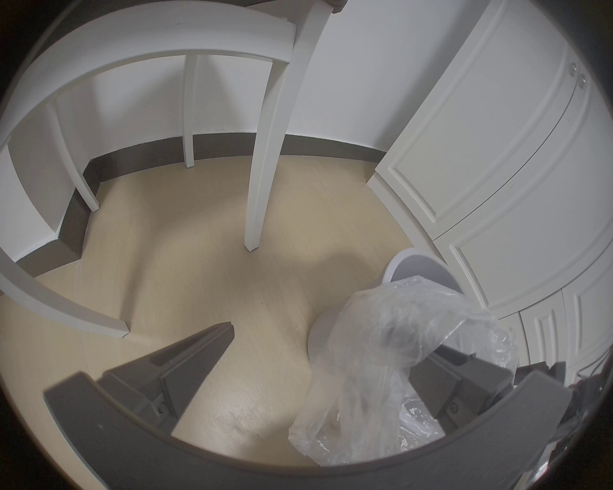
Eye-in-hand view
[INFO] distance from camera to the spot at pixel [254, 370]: 25 cm.
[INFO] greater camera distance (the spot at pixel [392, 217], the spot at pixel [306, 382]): The spot at pixel [392, 217].
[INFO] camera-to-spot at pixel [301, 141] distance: 63 cm.
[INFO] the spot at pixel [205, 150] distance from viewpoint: 45 cm.
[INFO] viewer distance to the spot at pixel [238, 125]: 45 cm.
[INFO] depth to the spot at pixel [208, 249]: 34 cm.
